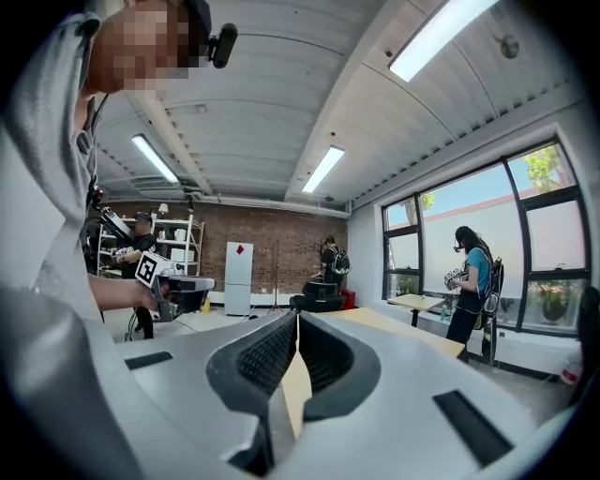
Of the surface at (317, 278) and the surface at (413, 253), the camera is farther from the surface at (317, 278).
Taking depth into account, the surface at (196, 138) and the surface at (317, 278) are 344 centimeters apart.
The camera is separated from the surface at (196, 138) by 145 centimeters.
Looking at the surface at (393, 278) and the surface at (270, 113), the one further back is the surface at (393, 278).
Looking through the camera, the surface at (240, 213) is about 310 centimeters away.
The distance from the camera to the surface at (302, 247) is 343 centimeters.
